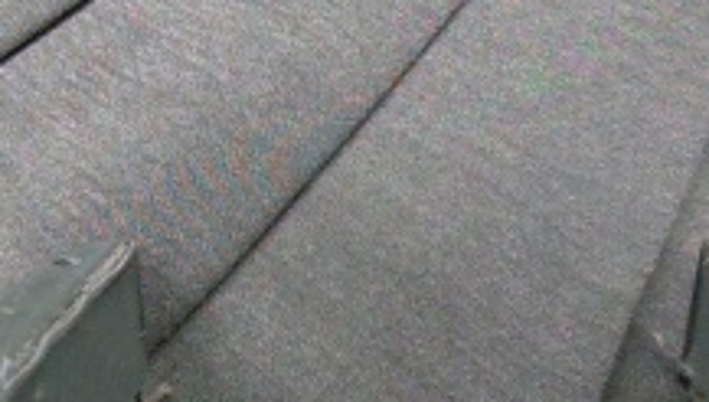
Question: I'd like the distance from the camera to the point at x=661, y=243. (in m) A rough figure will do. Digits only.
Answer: 0.11

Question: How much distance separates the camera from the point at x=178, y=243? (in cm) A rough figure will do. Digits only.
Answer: 11

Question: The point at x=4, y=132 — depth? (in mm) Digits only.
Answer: 120

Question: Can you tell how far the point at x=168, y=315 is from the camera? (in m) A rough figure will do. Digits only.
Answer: 0.10

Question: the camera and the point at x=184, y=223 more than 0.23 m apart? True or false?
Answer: False.

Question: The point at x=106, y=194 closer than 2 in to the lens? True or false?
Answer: False.

